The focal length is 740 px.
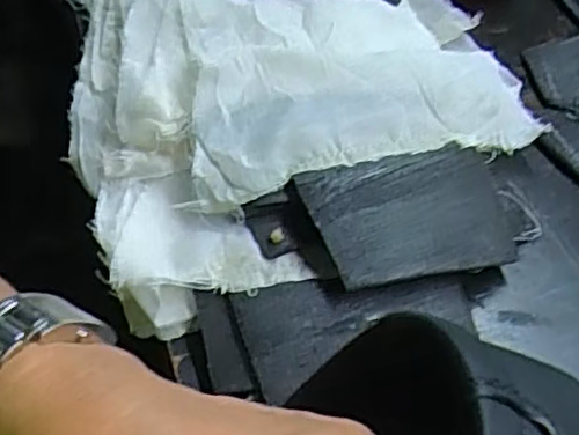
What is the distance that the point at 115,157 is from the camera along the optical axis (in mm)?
391

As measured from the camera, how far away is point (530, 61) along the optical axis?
0.460 m

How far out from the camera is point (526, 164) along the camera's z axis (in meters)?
0.415

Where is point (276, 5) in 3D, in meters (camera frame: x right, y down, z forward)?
(-0.008, -0.122, 0.421)

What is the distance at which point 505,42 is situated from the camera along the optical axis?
478 mm

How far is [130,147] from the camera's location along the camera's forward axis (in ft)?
1.277

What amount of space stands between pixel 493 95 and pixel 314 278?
150 mm

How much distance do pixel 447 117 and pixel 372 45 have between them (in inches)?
2.20

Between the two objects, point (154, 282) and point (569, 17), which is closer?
point (154, 282)

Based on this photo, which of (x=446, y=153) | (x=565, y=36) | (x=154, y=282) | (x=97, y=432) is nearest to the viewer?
(x=97, y=432)

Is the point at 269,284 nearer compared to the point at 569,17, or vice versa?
the point at 269,284

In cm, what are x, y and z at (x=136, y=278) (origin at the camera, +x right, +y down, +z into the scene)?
(-7.0, 2.8, 33.5)

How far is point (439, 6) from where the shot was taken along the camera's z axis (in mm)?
483

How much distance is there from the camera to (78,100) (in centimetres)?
43.2

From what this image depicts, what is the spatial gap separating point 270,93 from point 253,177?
5.1 cm

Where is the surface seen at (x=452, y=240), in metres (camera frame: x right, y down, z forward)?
(0.076, 0.010, 0.348)

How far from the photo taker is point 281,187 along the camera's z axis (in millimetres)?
351

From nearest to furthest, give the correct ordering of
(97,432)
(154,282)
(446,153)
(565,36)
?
(97,432) < (154,282) < (446,153) < (565,36)

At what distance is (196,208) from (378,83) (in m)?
0.112

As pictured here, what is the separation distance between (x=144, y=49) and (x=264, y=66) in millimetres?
79

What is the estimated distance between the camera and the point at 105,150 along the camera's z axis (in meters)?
0.395

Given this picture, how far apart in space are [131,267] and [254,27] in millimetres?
158

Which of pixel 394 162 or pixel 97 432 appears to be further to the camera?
pixel 394 162
